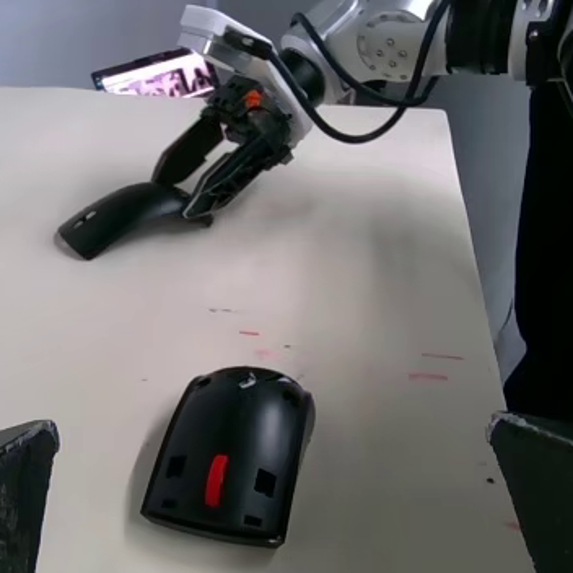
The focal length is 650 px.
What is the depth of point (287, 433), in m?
0.262
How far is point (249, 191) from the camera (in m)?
0.513
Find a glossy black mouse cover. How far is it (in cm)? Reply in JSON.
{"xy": [222, 484], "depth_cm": 24.0}
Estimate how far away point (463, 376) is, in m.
0.327
